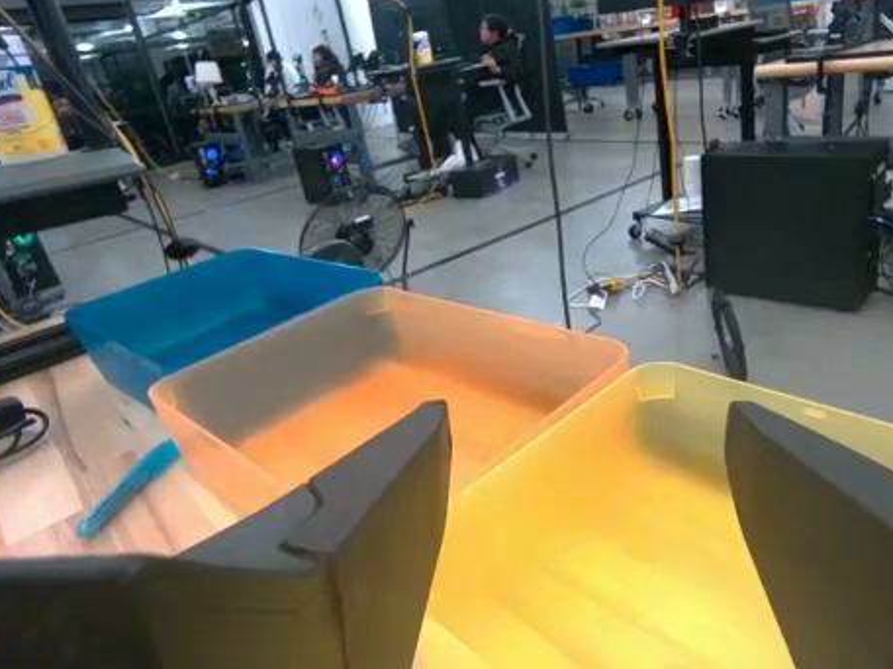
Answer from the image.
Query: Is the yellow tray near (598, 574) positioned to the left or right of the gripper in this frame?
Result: Right.
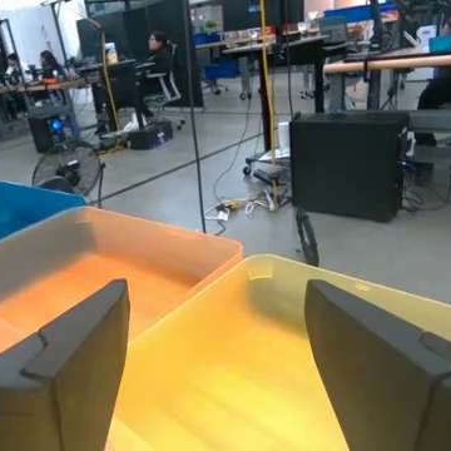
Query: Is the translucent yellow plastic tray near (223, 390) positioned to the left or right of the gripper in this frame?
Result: Right.
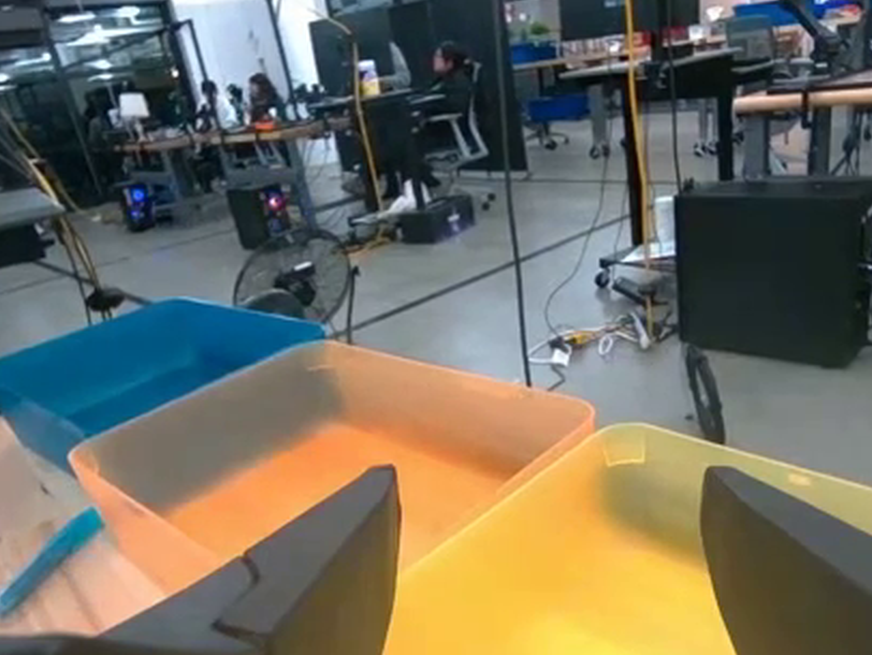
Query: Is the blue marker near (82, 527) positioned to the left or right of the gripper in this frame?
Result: Left.
